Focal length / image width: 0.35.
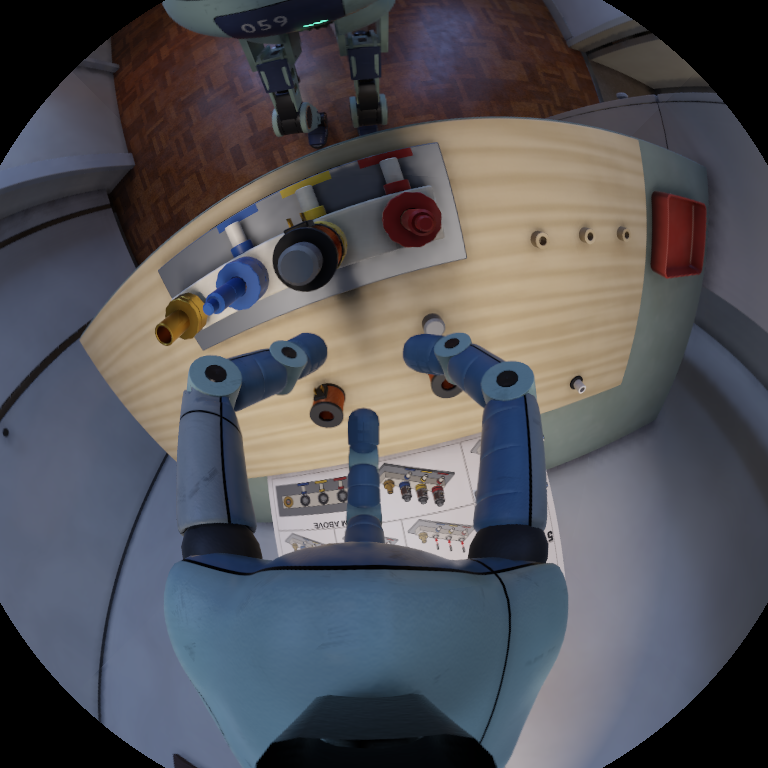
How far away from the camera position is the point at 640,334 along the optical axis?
0.26 meters

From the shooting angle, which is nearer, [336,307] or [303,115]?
[336,307]

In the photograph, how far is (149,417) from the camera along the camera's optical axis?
30.3cm

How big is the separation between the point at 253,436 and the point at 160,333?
8.27 inches

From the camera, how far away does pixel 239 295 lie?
15.1cm

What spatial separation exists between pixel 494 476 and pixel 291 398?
26.6 centimetres

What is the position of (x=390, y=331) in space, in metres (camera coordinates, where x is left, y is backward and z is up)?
(-0.006, -0.244, 0.049)

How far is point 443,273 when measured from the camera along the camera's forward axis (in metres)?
0.21

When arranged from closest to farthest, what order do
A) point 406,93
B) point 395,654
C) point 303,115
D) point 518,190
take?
point 395,654, point 518,190, point 303,115, point 406,93

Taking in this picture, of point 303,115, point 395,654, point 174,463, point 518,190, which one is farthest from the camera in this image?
point 174,463

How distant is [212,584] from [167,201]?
4.881ft

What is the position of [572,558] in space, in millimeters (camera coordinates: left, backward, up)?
(-322, -305, -298)

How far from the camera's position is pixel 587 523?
0.34m

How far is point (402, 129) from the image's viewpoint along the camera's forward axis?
135 mm

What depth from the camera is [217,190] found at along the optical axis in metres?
0.76

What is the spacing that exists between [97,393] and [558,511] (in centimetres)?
146.3

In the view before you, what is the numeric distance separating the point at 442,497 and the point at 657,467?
0.51 meters

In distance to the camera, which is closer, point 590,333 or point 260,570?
point 260,570

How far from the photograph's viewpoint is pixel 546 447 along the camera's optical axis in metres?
0.40

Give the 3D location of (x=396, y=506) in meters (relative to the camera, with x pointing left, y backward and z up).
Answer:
(-0.017, -0.337, -0.167)

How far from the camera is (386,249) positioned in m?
0.17

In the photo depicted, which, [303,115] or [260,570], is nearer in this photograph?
[260,570]

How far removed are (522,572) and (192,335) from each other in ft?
0.78
